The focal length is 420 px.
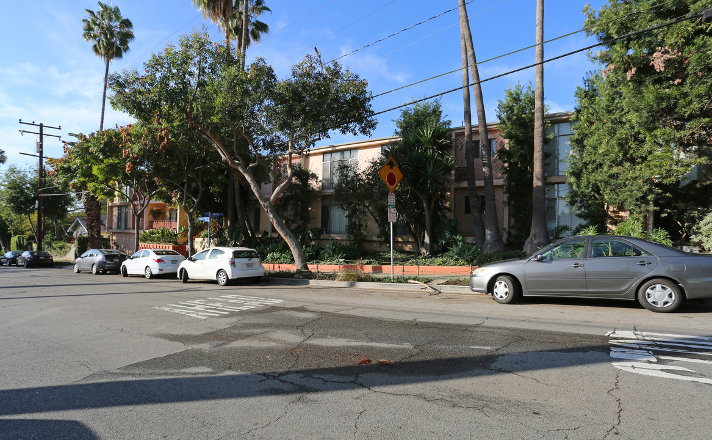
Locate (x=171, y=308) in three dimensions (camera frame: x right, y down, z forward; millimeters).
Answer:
(-4419, 2114, 10062)

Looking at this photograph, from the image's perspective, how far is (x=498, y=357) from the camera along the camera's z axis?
215 inches

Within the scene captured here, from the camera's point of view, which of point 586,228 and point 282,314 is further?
point 586,228

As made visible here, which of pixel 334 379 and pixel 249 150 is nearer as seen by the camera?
pixel 334 379

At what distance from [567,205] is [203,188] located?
2124 cm

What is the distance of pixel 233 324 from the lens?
8008mm

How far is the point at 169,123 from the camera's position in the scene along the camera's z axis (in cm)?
1745

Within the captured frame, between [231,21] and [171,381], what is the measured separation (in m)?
23.9

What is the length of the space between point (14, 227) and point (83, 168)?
112 feet

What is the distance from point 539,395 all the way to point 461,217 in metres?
16.5

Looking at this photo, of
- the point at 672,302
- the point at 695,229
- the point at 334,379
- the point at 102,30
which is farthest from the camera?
the point at 102,30

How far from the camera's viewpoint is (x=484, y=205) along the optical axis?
19578 mm

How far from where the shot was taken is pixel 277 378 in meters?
4.91

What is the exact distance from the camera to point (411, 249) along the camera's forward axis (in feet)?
69.8

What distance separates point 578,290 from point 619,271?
85cm

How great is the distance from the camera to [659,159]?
12.5m

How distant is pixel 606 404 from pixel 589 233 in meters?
11.9

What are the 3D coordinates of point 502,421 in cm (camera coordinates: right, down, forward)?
(129, 177, 369)

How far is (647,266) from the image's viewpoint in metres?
8.05

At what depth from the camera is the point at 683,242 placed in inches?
564

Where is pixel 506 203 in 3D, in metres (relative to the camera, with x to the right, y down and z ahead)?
(6.64, -0.72, 18.56)

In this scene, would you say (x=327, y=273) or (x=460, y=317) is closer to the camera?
(x=460, y=317)

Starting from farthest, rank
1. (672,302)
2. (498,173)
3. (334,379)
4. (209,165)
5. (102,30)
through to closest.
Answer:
(102,30) > (209,165) > (498,173) > (672,302) > (334,379)
